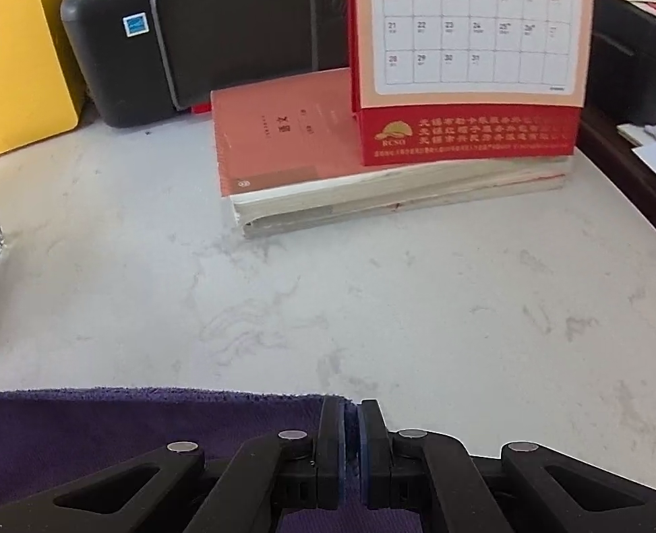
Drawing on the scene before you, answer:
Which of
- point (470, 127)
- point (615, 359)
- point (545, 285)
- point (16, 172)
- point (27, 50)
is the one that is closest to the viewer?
point (615, 359)

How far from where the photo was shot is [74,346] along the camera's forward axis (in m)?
0.29

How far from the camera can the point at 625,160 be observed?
43.6 centimetres

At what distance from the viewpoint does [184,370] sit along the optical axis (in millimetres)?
280

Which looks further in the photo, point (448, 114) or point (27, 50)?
point (27, 50)

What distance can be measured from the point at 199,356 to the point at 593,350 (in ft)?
0.77

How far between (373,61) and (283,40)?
0.16 metres

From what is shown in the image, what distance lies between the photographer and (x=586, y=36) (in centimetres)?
29.3

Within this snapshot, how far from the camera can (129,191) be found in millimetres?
405

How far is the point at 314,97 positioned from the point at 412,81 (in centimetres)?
13.0

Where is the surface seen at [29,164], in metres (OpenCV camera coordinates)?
(-0.316, -0.111, 0.459)

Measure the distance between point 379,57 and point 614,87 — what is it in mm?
344

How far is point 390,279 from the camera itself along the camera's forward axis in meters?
0.32

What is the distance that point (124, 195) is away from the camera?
0.40 m

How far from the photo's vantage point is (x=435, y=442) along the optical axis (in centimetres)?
9.3

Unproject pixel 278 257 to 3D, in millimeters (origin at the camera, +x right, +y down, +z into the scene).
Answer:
(-34, -7, 339)

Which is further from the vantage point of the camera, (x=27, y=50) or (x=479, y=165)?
(x=27, y=50)
